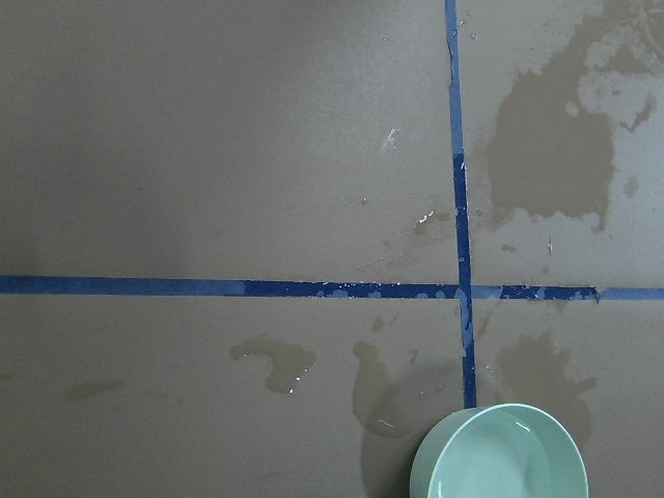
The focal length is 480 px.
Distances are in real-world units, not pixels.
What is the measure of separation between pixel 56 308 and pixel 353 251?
180 millimetres

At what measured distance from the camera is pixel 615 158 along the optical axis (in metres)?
0.42

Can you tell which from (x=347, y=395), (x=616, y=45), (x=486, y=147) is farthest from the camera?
(x=616, y=45)

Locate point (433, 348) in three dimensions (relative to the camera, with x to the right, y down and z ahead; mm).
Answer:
(70, 67, 338)

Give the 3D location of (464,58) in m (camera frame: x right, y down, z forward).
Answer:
(0.103, -0.151, 0.377)

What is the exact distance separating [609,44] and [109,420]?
49.6 cm

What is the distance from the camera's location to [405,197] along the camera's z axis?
0.34 meters

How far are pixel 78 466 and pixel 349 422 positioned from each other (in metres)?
0.16

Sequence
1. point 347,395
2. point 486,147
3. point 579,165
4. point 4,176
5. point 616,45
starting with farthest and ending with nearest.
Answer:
point 616,45, point 579,165, point 486,147, point 347,395, point 4,176

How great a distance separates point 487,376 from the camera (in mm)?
349

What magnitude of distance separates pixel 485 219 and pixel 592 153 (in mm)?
129

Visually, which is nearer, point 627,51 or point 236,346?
point 236,346

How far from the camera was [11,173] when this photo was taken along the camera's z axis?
26.6cm

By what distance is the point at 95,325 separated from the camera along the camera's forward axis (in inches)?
10.66

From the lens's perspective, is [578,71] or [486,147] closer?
[486,147]

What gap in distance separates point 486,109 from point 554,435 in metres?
0.24

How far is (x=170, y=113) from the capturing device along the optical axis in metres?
0.30

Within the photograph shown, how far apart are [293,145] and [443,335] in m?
0.17

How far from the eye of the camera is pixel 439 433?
12.08 inches

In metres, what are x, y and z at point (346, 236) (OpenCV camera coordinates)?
(0.009, -0.011, 0.327)

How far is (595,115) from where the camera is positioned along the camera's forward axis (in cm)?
41.6

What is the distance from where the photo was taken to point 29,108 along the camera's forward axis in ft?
0.90

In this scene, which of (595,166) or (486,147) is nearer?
(486,147)
